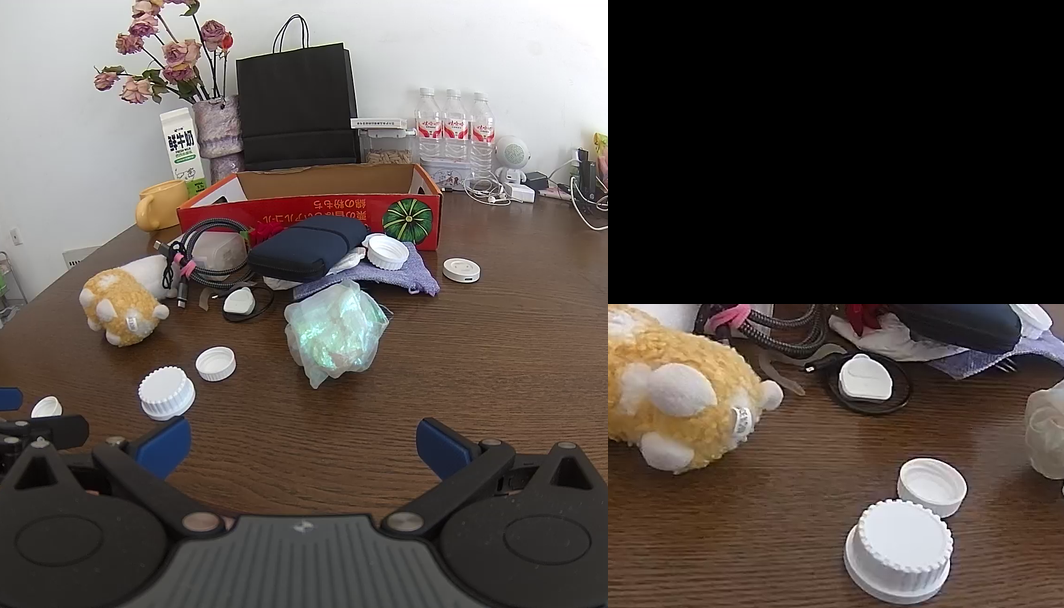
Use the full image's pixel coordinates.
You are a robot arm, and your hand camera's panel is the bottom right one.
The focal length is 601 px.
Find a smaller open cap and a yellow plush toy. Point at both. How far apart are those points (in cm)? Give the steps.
Smaller open cap: at (933, 487), depth ≈ 24.6 cm
Yellow plush toy: at (639, 385), depth ≈ 22.7 cm
Gap across the image ≈ 12.7 cm
Depth gap = 24.6 - 22.7 = 1.9 cm
Straight-line distance = √(gap across the image² + depth gap²) = √(12.7² + 1.9²) = 12.8 cm
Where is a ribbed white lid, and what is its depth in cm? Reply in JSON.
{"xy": [899, 552], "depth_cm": 20.7}
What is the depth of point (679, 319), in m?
0.286
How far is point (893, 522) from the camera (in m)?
0.219
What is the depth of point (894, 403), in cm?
30.7
